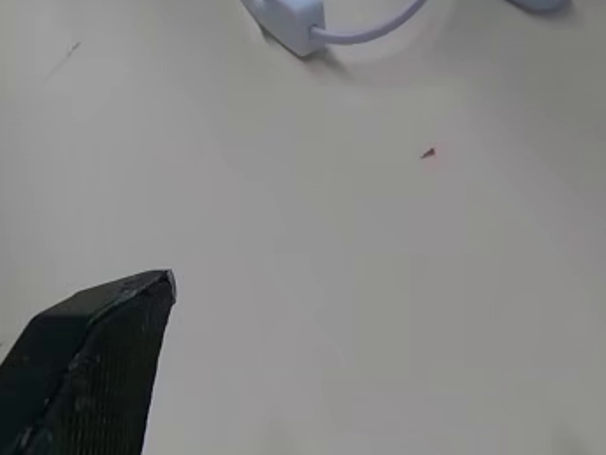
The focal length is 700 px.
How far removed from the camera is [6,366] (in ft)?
0.228

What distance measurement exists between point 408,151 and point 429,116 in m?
0.021

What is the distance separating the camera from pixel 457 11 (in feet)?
1.012

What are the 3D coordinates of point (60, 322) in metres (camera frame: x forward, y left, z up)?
(0.077, 0.026, -0.010)

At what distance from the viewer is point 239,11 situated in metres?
0.313

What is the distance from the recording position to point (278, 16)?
11.35 inches

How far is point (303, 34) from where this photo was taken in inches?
11.09

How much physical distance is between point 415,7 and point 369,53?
0.093ft

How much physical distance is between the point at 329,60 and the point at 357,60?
12 millimetres

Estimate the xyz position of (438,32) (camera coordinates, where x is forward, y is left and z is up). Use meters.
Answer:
(0.300, -0.059, 0.085)

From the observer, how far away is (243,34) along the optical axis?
0.304 metres

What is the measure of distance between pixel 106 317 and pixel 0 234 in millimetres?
186

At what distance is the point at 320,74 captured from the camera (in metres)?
0.286

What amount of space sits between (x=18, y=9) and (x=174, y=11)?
0.239 ft

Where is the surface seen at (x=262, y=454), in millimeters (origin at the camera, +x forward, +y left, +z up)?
(190, 11, -62)

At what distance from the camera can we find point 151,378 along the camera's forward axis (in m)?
0.096

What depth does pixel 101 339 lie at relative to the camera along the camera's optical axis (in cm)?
7.6

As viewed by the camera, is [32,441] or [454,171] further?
[454,171]

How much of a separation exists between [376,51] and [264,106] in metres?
0.056
